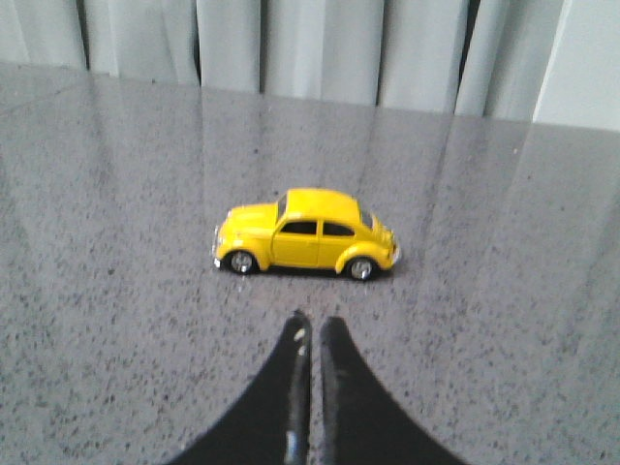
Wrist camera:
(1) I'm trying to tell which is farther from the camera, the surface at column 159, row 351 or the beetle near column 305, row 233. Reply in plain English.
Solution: It would be the beetle near column 305, row 233.
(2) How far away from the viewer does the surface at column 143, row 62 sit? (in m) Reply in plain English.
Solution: Estimated at 0.639 meters.
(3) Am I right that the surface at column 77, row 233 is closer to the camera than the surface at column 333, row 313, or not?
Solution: No.
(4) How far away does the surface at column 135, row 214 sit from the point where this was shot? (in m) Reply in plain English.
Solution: That's 0.326 meters.
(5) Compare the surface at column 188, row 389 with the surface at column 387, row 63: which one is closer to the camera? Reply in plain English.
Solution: I'd say the surface at column 188, row 389.
